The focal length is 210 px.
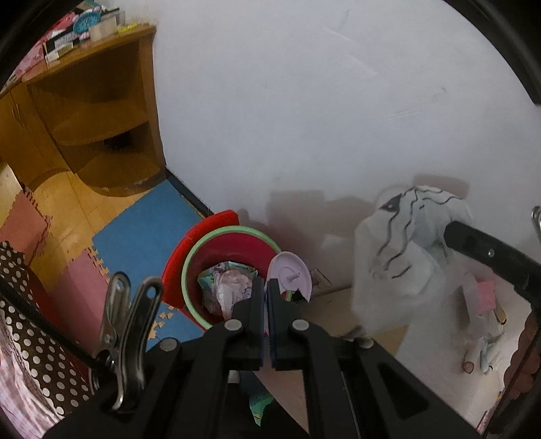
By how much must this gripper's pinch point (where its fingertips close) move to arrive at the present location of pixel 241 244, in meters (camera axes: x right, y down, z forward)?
(-0.055, 0.003, 0.420)

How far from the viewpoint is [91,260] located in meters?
0.746

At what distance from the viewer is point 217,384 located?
0.161 ft

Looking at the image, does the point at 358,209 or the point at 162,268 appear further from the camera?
the point at 162,268

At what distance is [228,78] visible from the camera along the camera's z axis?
13.44 inches

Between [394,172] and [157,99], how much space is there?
0.737 meters

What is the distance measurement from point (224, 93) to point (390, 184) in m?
0.382

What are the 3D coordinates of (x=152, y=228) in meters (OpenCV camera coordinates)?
(-0.527, -0.009, 0.894)

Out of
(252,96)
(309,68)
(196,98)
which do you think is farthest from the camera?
(196,98)

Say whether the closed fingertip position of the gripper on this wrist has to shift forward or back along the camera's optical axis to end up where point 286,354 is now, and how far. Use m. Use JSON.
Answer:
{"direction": "back", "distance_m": 0.062}

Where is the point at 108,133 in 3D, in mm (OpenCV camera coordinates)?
(-571, -362, 547)

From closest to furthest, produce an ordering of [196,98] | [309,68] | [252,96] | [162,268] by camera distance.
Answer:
[309,68]
[252,96]
[196,98]
[162,268]

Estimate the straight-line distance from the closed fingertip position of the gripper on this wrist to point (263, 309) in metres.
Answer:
0.034

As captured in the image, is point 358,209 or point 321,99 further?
point 358,209

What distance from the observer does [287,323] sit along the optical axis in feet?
0.276

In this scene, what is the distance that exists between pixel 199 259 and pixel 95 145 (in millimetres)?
937

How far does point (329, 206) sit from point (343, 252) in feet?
0.462

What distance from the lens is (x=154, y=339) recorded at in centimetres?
71.5

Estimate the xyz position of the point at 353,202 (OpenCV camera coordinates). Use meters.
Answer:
(0.177, -0.054, 0.370)

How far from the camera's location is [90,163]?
31.60 inches

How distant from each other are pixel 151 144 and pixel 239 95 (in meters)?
0.599

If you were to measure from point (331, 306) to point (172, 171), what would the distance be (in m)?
0.862

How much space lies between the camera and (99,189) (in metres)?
0.803

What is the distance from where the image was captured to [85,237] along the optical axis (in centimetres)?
77.9

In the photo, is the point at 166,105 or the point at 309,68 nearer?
the point at 309,68

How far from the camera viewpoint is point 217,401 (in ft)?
0.143

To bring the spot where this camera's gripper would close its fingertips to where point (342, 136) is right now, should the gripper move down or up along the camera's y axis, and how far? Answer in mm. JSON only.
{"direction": "up", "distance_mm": 188}
